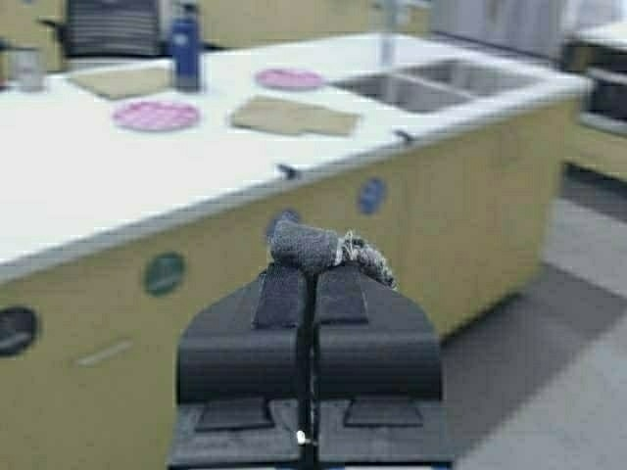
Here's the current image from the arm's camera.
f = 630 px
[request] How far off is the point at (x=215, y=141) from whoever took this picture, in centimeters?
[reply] 136.7 cm
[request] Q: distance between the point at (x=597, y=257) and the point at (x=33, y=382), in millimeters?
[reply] 2255 mm
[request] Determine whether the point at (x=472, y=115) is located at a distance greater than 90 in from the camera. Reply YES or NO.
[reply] NO
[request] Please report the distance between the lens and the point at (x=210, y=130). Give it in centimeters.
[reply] 142.3 cm
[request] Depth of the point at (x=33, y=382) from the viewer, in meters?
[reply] 1.038 m
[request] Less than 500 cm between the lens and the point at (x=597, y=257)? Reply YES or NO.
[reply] YES
